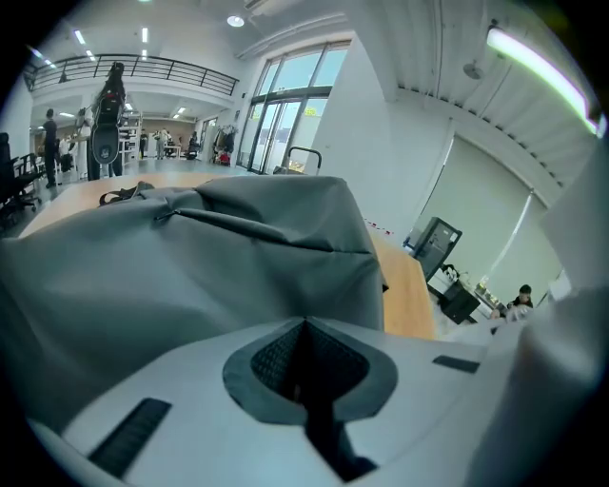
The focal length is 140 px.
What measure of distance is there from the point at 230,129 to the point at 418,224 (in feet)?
20.155

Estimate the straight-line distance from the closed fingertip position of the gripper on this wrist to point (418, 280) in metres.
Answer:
0.441

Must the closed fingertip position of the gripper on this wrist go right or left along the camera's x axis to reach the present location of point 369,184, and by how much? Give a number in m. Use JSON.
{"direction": "right", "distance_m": 1.172}

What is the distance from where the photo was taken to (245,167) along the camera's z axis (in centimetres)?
462.2

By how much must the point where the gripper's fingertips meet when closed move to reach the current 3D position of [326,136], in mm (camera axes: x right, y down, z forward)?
(472, -2285, 2390)

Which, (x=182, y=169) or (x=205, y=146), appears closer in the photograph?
(x=182, y=169)

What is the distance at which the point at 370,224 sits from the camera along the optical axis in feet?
8.130

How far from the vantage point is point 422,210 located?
1.946 metres

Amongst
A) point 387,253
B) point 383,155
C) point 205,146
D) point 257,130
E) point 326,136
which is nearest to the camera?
point 387,253

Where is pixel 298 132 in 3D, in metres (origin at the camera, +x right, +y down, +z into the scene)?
(-0.128, -2.890, 3.114)

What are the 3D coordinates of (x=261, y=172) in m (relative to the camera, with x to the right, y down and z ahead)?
(-1.335, -2.318, 4.174)

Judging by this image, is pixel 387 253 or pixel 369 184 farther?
pixel 369 184

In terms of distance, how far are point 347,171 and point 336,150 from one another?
50.2 centimetres

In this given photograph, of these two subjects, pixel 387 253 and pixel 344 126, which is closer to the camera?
pixel 387 253

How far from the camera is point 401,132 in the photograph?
1.752 metres

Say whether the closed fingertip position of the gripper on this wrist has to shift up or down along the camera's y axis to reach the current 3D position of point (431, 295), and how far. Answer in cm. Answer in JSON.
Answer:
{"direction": "down", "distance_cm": 81.7}

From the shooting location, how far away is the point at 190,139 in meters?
4.565

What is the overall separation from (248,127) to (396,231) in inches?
221.77

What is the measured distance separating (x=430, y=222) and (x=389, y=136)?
159.0 centimetres

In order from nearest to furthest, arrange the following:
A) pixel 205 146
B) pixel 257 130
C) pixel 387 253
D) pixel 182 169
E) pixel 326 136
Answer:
pixel 387 253
pixel 326 136
pixel 182 169
pixel 257 130
pixel 205 146

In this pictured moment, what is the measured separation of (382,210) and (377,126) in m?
1.546

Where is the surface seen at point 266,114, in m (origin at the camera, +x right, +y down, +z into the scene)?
(-1.150, -4.149, 3.532)

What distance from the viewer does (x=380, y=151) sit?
205.1 cm

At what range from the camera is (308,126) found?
2.911 m

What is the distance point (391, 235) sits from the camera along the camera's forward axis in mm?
2300

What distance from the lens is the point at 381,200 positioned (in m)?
2.269

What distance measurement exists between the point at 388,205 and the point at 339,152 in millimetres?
1387
